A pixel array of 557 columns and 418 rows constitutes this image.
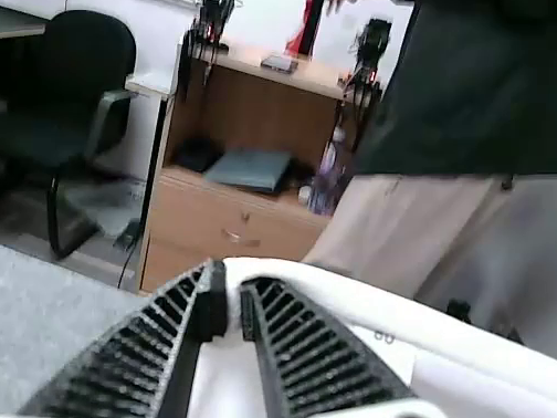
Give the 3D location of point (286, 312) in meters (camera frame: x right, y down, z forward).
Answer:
(0.002, 0.022, 0.109)

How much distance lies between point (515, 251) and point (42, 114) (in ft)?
5.041

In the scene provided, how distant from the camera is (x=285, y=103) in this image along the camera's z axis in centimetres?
131.8

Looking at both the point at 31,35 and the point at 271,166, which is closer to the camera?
the point at 271,166

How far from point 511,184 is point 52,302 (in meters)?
0.725

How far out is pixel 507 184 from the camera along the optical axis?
2.775 ft

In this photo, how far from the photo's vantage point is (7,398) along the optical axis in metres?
0.529

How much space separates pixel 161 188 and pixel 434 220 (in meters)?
0.625

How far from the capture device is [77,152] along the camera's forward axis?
151.1 cm

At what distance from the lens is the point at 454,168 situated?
78.8 centimetres

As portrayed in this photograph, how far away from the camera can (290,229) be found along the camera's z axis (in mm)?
1174

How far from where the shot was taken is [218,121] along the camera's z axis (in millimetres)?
1353

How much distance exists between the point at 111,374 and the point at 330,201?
1.104 m

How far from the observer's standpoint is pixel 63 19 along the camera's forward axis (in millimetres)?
1656

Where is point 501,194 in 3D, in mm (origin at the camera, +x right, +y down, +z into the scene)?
(367, -25, 856)

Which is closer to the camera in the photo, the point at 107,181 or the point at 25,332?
the point at 25,332

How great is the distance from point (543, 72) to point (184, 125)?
78.4 centimetres

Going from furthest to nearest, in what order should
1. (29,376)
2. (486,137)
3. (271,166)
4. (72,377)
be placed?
(271,166), (486,137), (29,376), (72,377)

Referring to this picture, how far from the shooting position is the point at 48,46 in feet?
5.560

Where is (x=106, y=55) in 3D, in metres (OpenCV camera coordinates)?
(-0.584, -0.520, 1.662)

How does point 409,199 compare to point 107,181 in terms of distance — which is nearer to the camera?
point 409,199

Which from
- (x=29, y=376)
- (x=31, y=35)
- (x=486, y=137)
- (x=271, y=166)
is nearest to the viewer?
(x=29, y=376)

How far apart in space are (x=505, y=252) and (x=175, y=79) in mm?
906
